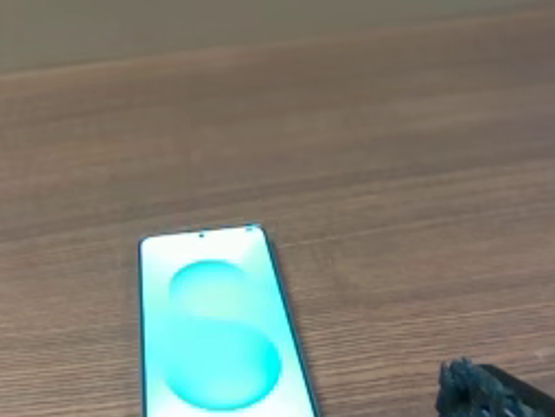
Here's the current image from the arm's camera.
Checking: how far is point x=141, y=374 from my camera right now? Roughly 0.32 meters
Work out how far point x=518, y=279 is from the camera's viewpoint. Roughly 0.38 meters
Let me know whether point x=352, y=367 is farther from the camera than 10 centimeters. Yes
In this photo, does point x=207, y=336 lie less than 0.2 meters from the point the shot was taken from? No
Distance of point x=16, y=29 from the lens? Roughly 0.56 meters
